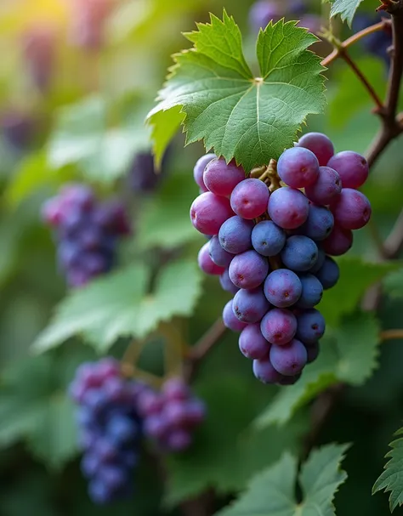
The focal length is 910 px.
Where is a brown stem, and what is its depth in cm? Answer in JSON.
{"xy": [354, 41], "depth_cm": 42.4}
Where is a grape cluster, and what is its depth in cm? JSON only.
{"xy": [279, 246], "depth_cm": 38.4}
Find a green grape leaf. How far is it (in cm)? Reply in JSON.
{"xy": [241, 94], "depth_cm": 41.2}
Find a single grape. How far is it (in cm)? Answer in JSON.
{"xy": [210, 212], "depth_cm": 39.4}
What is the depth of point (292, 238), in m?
0.391
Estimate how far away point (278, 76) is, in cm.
40.8
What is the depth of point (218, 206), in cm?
39.5
